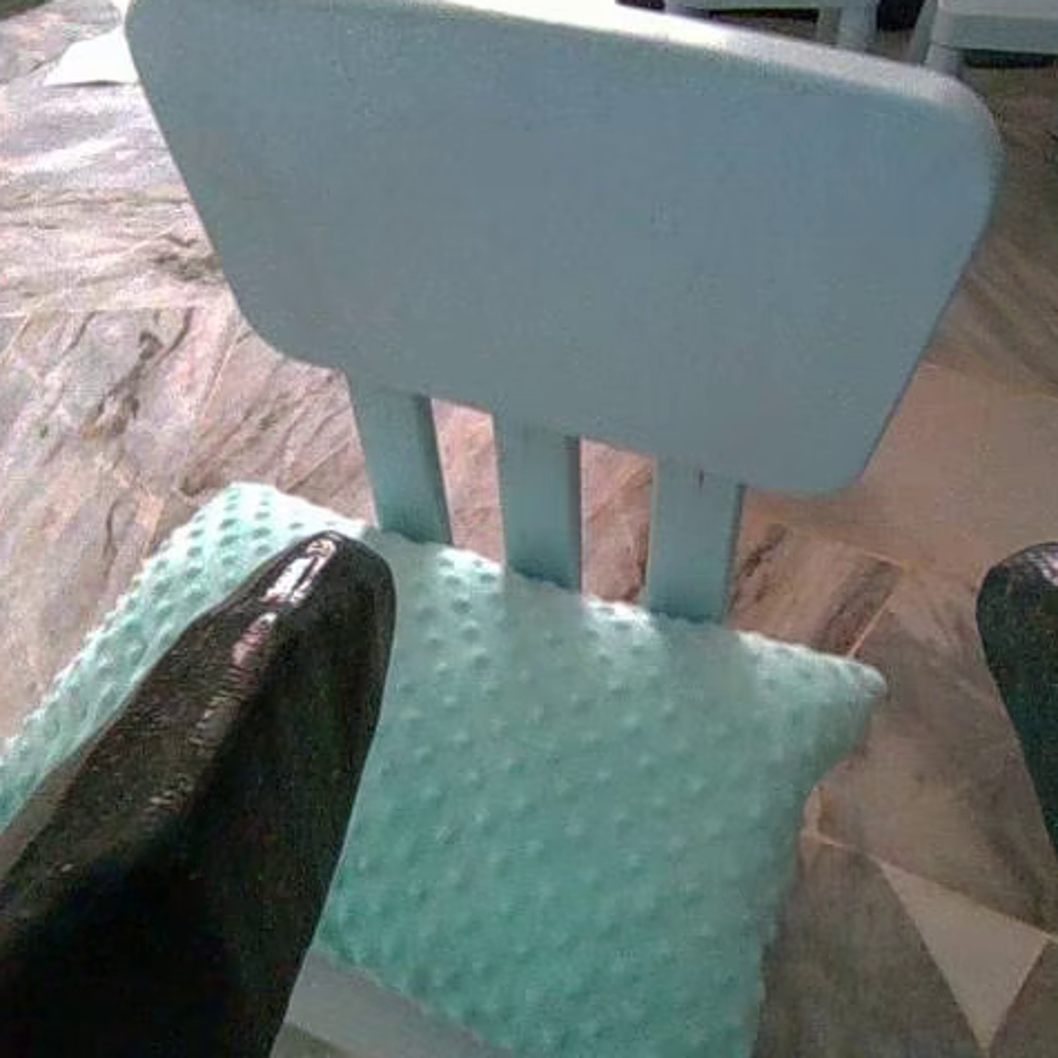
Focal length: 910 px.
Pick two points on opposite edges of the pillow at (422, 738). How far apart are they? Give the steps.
True size ~ 20.6 cm
Edge pixels: (341, 961), (488, 562)
Size in pixels = sqrt((488 - 341)**2 + (961 - 562)**2) = 425 px
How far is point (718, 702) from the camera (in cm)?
44.1
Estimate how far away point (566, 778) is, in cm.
41.6
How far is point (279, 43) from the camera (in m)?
0.342
